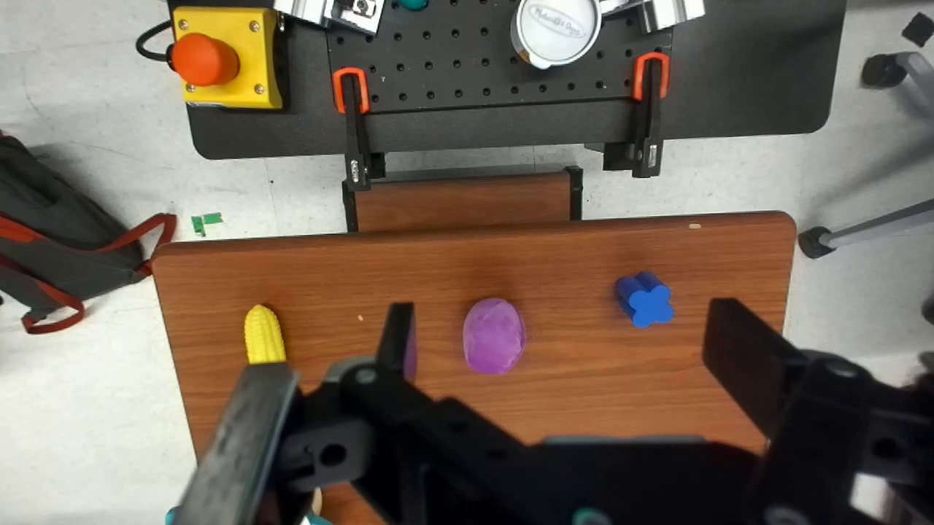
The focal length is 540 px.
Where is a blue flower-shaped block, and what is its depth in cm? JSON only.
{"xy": [645, 300], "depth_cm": 45.4}
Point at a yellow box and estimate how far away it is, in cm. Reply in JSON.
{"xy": [255, 52], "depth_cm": 42.4}
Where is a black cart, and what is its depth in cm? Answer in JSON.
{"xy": [497, 127], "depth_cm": 46.7}
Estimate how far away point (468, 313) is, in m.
0.509
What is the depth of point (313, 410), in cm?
11.0
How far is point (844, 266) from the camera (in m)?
1.300
